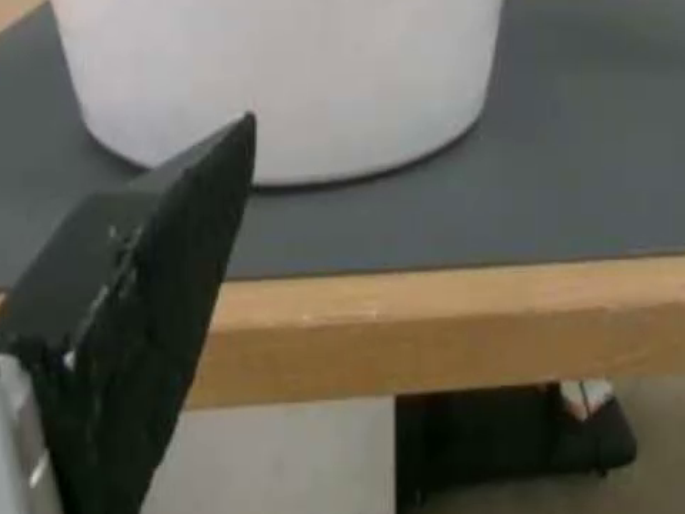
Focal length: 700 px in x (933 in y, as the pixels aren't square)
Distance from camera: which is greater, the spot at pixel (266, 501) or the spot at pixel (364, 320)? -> spot at pixel (266, 501)
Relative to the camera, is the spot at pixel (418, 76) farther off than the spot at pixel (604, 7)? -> No
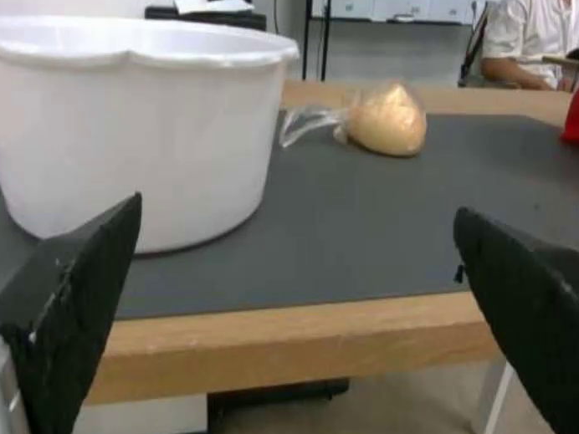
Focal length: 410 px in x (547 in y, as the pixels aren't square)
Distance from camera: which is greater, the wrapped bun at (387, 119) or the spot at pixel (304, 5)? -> spot at pixel (304, 5)
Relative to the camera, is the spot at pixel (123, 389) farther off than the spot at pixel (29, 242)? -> No
